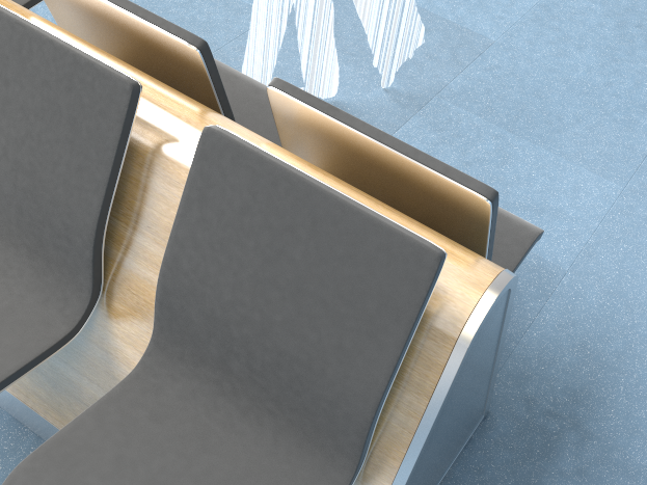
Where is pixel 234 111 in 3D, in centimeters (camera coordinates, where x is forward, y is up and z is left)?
(245, 35, 24)

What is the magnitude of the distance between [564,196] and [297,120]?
1.47m

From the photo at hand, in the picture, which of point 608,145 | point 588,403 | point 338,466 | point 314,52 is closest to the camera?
point 338,466

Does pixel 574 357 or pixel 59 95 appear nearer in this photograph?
pixel 59 95

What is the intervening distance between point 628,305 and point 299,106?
141 centimetres

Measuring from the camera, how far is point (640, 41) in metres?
3.73

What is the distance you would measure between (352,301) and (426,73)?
78.6 inches

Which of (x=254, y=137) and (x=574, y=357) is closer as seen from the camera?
(x=254, y=137)

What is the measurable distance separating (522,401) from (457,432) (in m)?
0.40

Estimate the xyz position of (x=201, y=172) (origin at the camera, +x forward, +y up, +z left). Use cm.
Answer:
(165, 12, 22)

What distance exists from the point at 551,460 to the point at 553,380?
25 centimetres

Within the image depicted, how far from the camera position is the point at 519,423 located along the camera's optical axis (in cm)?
234

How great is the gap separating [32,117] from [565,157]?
192cm

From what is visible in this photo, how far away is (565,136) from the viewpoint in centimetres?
321

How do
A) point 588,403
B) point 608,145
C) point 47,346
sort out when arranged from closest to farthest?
point 47,346 → point 588,403 → point 608,145

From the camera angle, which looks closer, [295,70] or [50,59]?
[50,59]

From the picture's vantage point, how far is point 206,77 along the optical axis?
1876 millimetres

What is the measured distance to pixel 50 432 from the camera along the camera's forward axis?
214 cm

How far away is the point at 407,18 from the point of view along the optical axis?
10.2 feet

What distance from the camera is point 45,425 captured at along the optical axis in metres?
2.15

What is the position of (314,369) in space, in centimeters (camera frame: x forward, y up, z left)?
(163, -22, 2)

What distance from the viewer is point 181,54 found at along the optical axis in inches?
73.1

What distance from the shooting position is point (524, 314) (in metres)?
2.60
